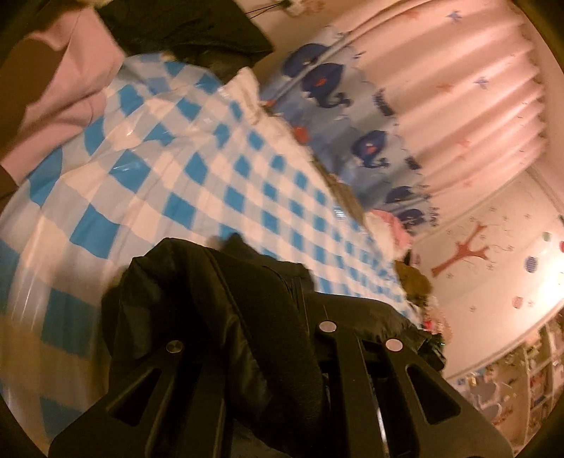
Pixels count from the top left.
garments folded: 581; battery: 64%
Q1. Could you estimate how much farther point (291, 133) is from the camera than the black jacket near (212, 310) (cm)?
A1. ~83.1 centimeters

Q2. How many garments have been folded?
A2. 581 garments

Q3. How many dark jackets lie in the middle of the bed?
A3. One

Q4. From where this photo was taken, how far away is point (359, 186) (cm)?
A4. ~121.0 centimeters

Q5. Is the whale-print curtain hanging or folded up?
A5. hanging

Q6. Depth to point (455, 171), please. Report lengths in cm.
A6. ~108.6 centimeters

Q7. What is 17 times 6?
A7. It is 102

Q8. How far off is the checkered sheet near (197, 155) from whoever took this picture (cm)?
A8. ~41.3 centimeters

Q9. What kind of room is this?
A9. Bedroom

